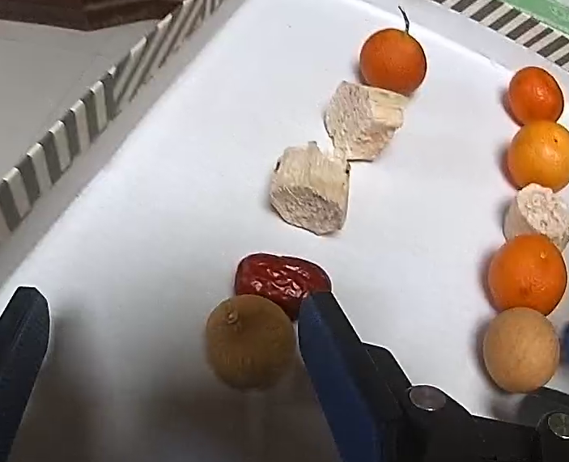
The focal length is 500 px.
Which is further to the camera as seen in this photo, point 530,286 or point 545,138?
point 545,138

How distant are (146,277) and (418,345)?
0.294 ft

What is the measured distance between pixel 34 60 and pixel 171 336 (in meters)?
1.45

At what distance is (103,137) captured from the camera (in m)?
0.15

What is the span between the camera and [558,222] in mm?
177

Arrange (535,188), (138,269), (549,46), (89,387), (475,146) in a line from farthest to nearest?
(549,46) > (475,146) > (535,188) > (138,269) > (89,387)

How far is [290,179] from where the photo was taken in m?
0.15

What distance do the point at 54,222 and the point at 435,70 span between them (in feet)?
0.66

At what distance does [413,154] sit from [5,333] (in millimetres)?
169

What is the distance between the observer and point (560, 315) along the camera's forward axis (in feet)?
0.58

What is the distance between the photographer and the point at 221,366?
12.9cm

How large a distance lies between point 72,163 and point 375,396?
0.361 feet

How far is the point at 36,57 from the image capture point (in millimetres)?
1291

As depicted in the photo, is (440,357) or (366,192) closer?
(440,357)

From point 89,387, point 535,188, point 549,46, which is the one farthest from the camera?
point 549,46

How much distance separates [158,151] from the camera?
174 millimetres

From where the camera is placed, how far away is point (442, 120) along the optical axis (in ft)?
0.73

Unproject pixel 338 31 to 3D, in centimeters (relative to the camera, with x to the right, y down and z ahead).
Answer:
(3.2, -10.2, 24.6)

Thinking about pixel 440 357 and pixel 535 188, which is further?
pixel 535 188

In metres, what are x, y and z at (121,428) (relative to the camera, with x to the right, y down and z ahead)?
(-0.041, 0.054, 0.122)

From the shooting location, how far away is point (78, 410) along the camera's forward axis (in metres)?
0.12

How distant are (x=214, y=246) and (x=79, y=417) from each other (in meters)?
0.07

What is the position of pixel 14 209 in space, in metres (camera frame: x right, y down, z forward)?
(-0.072, -0.005, 0.120)
